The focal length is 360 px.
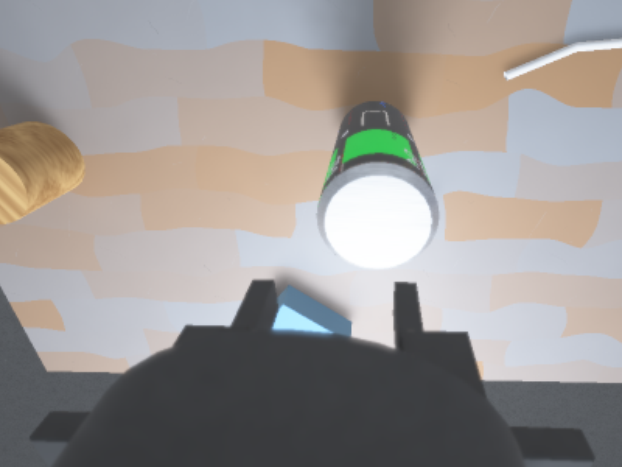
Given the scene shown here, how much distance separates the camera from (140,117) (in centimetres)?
28.3

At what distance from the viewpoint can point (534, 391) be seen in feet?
4.49

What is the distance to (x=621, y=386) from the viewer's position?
1.29 meters

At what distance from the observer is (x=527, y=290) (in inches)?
12.37

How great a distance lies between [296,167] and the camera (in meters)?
0.28

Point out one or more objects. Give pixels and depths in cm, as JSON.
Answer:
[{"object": "cylinder", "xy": [8, 172], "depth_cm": 26.1}, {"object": "can", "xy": [377, 192], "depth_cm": 14.1}, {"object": "block", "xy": [308, 315], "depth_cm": 33.6}]

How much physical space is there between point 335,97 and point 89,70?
176mm

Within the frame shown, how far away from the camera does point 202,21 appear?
0.24 m

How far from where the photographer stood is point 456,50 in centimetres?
21.9

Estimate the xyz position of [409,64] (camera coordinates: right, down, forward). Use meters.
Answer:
(0.070, -0.119, 0.229)

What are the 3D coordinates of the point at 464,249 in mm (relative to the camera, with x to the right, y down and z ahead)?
(138, 12, 302)

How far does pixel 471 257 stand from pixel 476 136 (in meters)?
0.11

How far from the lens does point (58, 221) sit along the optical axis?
0.35m
